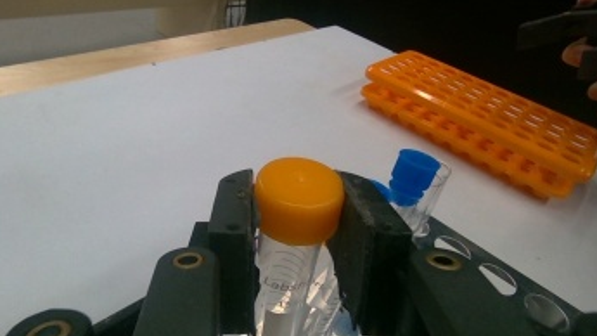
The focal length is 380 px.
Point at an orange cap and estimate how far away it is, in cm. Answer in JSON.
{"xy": [298, 186], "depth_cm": 9.7}
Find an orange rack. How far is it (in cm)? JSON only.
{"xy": [533, 146], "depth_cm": 35.8}
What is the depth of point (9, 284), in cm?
21.9
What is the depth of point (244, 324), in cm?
8.3
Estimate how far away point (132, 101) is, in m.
0.39
